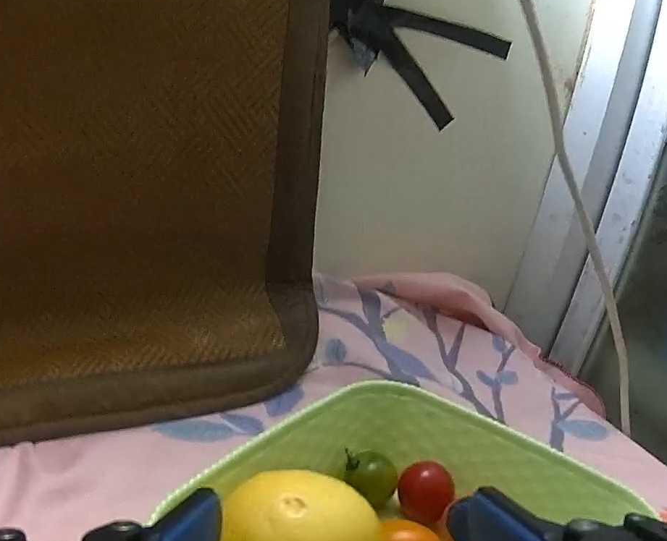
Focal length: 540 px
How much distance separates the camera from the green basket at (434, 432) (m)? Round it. ~0.26 m.
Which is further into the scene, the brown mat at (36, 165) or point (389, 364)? Point (389, 364).
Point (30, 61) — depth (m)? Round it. ~0.25 m.
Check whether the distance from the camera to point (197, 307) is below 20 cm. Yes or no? No.
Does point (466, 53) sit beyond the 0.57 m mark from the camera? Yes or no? No.
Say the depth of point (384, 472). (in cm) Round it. ~24 cm.
